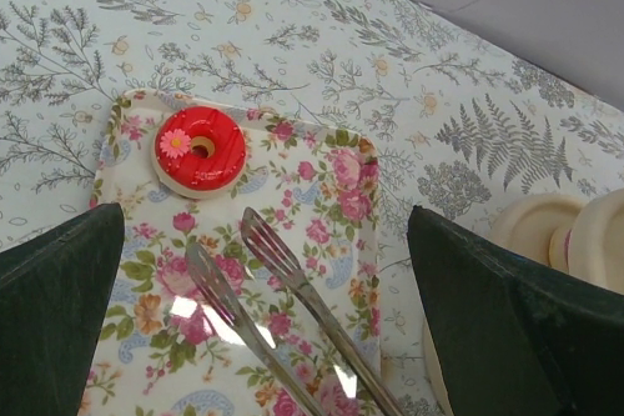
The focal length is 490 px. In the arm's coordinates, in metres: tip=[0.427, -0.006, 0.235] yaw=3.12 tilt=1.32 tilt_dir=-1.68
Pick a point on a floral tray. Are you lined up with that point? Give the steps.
Floral tray: at (176, 382)
Spot straight below the gripper: (173, 308)
Offset right in the picture ≈ 0.006 m
Offset up in the picture ≈ -0.046 m
Picture right, in the arm's axes = (cos(yaw), sin(yaw)) = (cos(3.12), sin(3.12)) = (-1.000, 0.022)
Picture up, in the arm's axes = (-sin(yaw), cos(yaw)) = (-0.022, -1.000)
Move = offset right · picture right + offset up · picture up = 0.006 · (-1.000, 0.022) + (-0.046) · (-0.022, -1.000) = (-0.005, 0.046) m
Goal = tip + move = (0.427, -0.006) + (-0.005, 0.046) = (0.422, 0.040) m
Distance to move = √((-0.005)² + 0.046²) = 0.046 m
Lined up (within 0.02 m)? 0.046 ≥ 0.02, so no
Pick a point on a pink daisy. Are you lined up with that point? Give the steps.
Pink daisy: at (174, 143)
Spot straight below the gripper: (173, 308)
Offset right in the picture ≈ -0.013 m
Offset up in the picture ≈ 0.105 m
Picture right, in the arm's axes = (cos(yaw), sin(yaw)) = (cos(3.12), sin(3.12)) = (-1.000, 0.022)
Picture up, in the arm's axes = (-sin(yaw), cos(yaw)) = (-0.022, -1.000)
Move = offset right · picture right + offset up · picture up = -0.013 · (-1.000, 0.022) + 0.105 · (-0.022, -1.000) = (0.011, -0.105) m
Goal = tip + move = (0.427, -0.006) + (0.011, -0.105) = (0.438, -0.111) m
Distance to move = √(0.011² + (-0.105)²) = 0.106 m
Lined up (within 0.02 m)? 0.106 ≥ 0.02, so no
